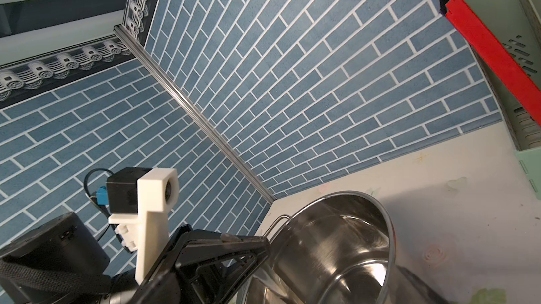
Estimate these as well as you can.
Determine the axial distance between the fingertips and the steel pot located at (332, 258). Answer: Roughly 25.5 centimetres ahead of the tips.
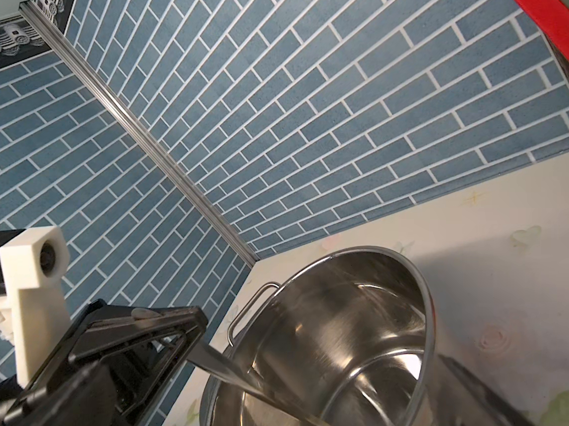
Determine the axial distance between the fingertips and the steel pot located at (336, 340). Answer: Roughly 26.0 centimetres ahead of the tips.
